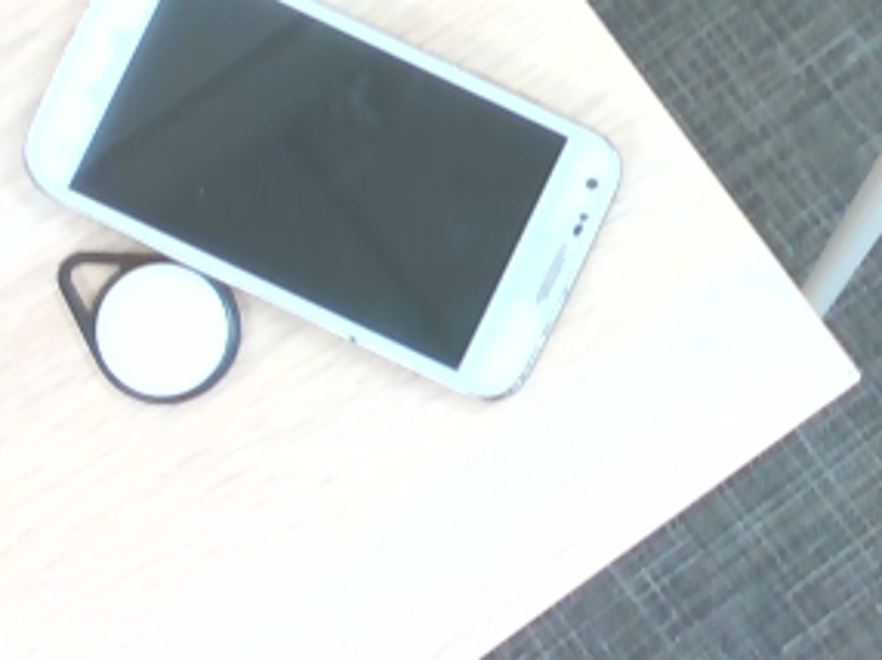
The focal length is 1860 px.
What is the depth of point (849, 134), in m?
1.250
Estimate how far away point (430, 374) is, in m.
0.429
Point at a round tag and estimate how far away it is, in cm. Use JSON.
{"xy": [164, 331], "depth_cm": 43.5}
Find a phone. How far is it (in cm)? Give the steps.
Pixel: (337, 161)
Endpoints: (64, 46), (576, 286)
Apparent size = sqrt((576 - 64)^2 + (286 - 46)^2) = 565 px
Actual size: about 13.0 cm
Distance from the camera = focal length * actual size / apparent size = 1860 * 13.0 / 565 = 42.8 cm
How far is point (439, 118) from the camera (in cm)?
43.0
